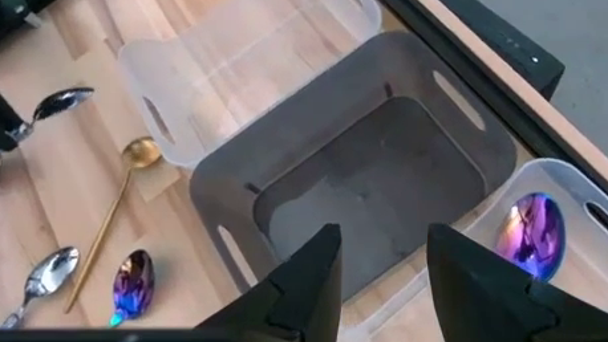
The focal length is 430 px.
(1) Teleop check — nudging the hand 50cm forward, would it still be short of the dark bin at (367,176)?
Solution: no
